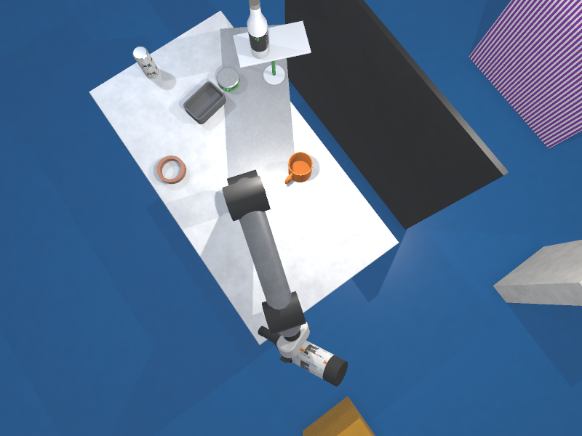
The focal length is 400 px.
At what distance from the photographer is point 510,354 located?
214.4 centimetres

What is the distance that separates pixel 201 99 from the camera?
4.977ft

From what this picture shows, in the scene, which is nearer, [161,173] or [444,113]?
[444,113]

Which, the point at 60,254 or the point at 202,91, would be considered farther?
the point at 60,254

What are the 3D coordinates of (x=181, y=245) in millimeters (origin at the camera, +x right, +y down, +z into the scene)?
(-608, 152, 2246)

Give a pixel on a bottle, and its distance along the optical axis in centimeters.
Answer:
(257, 31), 119.4 centimeters

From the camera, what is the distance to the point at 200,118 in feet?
4.795

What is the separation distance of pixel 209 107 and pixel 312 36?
2.039 feet

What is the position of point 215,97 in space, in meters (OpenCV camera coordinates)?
(-0.283, -0.455, 1.519)

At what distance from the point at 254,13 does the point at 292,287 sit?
86.1cm

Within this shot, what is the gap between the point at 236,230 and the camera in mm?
1429

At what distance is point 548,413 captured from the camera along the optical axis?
6.857 feet

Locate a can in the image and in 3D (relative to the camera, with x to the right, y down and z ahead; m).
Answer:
(228, 78), at (-0.230, -0.516, 1.498)

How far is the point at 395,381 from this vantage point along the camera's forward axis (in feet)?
6.946

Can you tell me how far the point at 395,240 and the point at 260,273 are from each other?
0.593 meters

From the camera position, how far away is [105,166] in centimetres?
232.9

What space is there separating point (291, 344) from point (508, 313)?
1.569 meters

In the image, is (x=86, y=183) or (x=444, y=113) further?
(x=86, y=183)

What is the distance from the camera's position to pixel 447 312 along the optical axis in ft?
7.160
